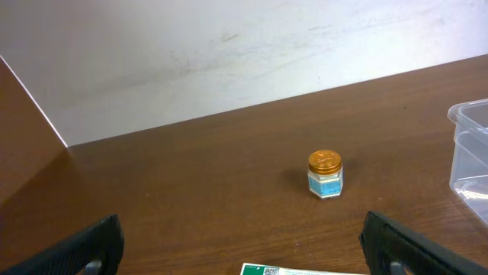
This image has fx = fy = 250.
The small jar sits 0.23 m from the gripper's fingertips.
